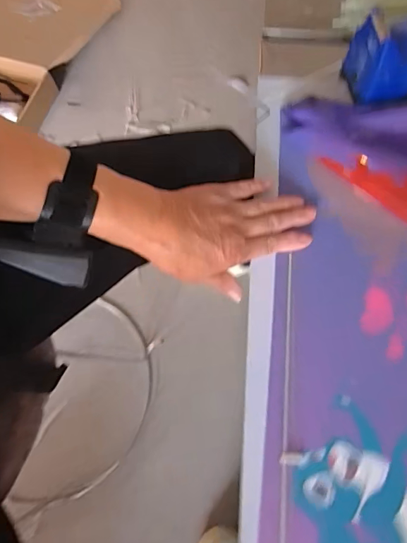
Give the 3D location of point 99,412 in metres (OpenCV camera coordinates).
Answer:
(-0.183, 0.242, 0.829)

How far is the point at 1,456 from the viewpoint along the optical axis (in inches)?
15.77

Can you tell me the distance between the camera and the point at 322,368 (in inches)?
16.92

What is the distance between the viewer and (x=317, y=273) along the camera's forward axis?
0.440 m

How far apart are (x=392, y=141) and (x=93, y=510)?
2.455 ft

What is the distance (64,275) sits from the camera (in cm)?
34.0

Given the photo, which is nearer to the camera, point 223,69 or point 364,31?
point 364,31

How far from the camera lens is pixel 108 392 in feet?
2.739

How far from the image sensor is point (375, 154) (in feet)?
1.258

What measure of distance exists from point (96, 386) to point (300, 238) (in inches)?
22.52

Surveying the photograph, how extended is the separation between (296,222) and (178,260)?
127mm

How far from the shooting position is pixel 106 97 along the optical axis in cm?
100.6

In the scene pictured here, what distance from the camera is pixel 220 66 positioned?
3.217ft

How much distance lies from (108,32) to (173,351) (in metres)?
0.840

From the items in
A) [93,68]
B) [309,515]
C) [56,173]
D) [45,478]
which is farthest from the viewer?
[93,68]

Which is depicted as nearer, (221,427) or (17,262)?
(17,262)

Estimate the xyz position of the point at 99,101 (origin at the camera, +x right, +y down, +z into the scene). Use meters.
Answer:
(-0.260, -0.431, 1.009)

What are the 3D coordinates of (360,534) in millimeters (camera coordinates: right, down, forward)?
(125, 200, 355)

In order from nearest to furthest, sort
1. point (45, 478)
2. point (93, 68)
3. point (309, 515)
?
point (309, 515), point (45, 478), point (93, 68)

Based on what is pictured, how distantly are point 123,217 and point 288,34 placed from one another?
33.0cm

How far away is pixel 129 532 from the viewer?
30.30 inches

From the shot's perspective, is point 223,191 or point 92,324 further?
point 92,324

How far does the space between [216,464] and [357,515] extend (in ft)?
1.516
